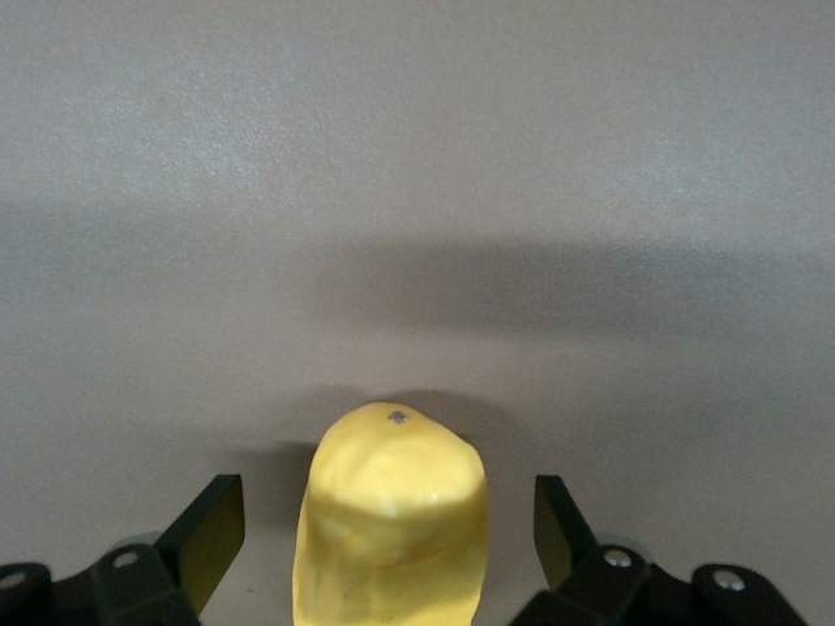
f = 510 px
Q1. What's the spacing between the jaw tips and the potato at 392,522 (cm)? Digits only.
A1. 3.2

